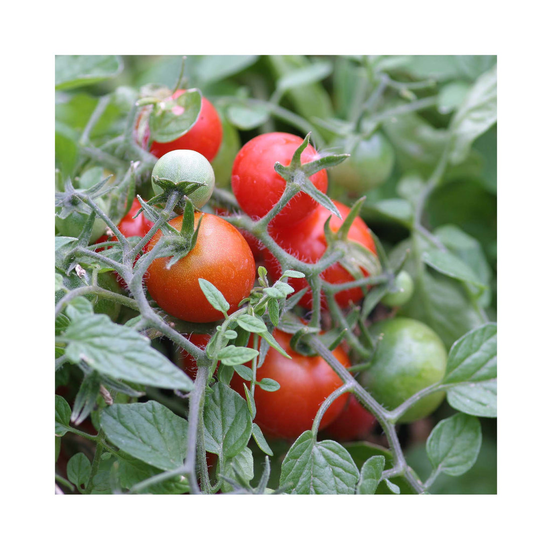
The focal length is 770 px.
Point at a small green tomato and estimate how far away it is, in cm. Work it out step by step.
Position in the image: (185, 173)
Opposite edges: (158, 160), (214, 186)
Apparent span = sqrt((214 - 158)^2 + (186 - 160)^2) = 62 px
Physical span: about 1.4 cm
Distance = focal length * physical span / apparent span = 770 * 1.4 / 62 = 17.4 cm
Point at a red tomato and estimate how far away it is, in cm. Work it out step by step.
Position in the image: (294, 390)
Opposite edges: (255, 422), (343, 352)
Apparent span = sqrt((343 - 255)^2 + (422 - 352)^2) = 112 px
Physical span: about 3.0 cm
Distance = focal length * physical span / apparent span = 770 * 3.0 / 112 = 20.6 cm
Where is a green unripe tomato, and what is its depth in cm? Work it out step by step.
Position in the image: (406, 365)
Opposite edges: (403, 318), (408, 420)
Apparent span = sqrt((408 - 403)^2 + (420 - 318)^2) = 102 px
Physical span: about 3.0 cm
Distance = focal length * physical span / apparent span = 770 * 3.0 / 102 = 22.6 cm
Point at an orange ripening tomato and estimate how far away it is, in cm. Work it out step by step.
Position in the image: (315, 248)
Opposite edges: (270, 233), (375, 253)
Apparent span = sqrt((375 - 270)^2 + (253 - 233)^2) = 107 px
Physical span: about 3.0 cm
Distance = focal length * physical span / apparent span = 770 * 3.0 / 107 = 21.6 cm
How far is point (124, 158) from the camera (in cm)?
21.8
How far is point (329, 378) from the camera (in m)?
0.208
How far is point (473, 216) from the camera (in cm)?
29.8
